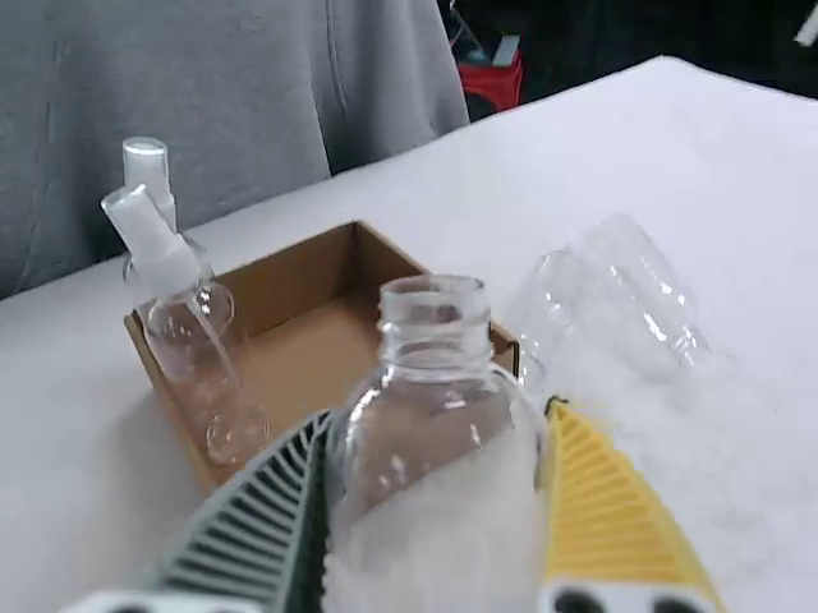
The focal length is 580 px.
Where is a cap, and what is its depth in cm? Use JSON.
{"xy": [166, 262], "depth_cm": 25.7}
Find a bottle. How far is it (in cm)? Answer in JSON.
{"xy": [194, 337], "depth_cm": 28.8}
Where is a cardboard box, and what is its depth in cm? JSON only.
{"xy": [304, 299], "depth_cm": 38.4}
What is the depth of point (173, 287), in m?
0.268
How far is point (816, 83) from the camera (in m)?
1.387
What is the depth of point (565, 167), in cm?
50.9
